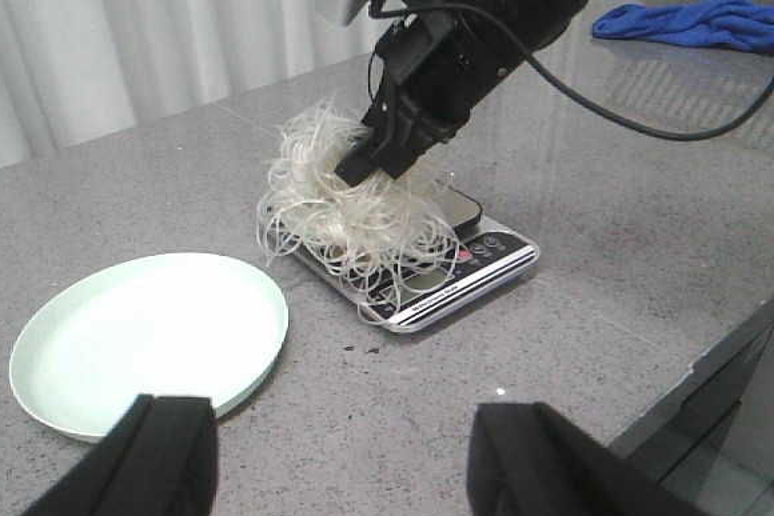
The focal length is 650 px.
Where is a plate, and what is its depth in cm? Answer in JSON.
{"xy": [170, 323], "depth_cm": 47.5}
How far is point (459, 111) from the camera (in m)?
0.40
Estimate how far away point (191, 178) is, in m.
0.67
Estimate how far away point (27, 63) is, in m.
0.72
